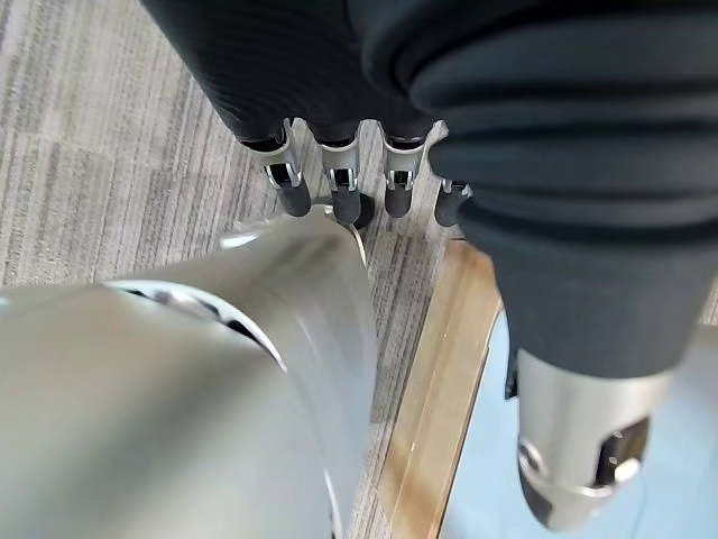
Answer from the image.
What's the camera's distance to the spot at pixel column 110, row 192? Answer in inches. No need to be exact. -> roughly 20 inches
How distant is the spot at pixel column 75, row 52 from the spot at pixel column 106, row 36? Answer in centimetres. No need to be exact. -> roughly 5 centimetres
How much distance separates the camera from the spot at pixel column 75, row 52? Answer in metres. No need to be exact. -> roughly 0.47 metres
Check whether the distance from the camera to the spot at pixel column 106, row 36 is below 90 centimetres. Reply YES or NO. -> YES
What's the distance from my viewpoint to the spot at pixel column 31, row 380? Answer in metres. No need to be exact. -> roughly 0.06 metres
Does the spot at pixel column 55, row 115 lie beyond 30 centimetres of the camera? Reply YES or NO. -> YES
